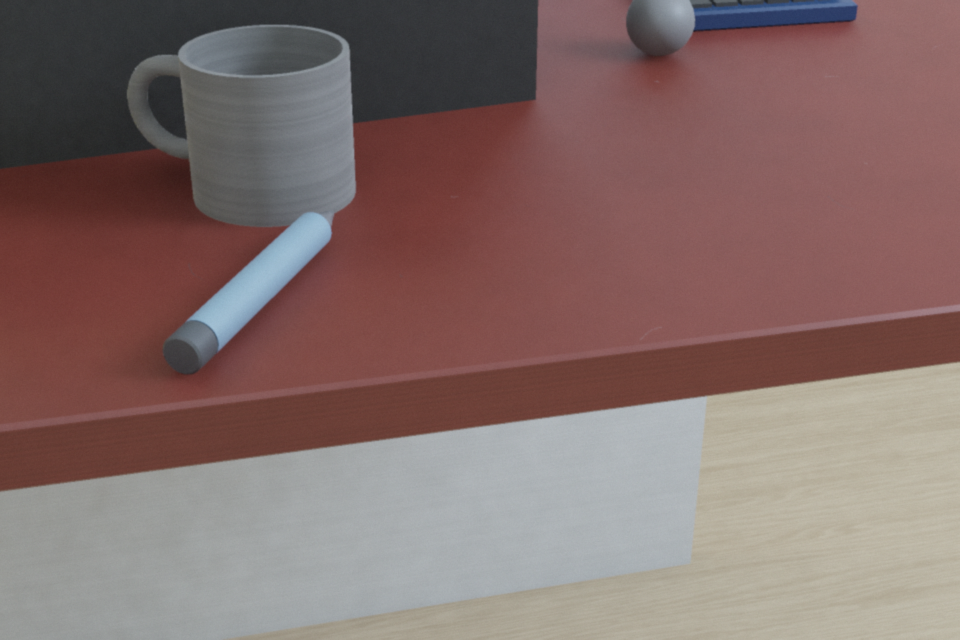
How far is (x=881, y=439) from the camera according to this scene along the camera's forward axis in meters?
2.16

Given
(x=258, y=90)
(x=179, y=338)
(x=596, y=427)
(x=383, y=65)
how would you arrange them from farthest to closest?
(x=596, y=427), (x=383, y=65), (x=258, y=90), (x=179, y=338)

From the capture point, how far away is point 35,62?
698mm

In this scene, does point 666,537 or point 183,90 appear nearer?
point 183,90

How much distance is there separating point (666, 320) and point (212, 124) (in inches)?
9.15

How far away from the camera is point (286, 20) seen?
735 mm

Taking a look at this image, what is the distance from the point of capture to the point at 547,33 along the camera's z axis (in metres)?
0.93

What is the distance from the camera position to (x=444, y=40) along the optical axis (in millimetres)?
773

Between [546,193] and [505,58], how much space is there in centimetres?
13.6

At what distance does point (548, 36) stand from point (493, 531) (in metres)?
0.98

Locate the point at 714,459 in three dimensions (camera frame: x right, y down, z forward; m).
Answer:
(0.366, 0.217, 2.112)

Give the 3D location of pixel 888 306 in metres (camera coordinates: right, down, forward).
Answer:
(0.177, -0.006, 0.586)

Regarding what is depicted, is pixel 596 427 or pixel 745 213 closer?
pixel 745 213

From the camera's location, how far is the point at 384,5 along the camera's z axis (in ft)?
2.46

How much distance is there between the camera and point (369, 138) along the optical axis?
2.481 ft

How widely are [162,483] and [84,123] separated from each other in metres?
0.96

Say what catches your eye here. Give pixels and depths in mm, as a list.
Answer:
- ball (660, 25): 856 mm

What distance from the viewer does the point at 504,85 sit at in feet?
2.62
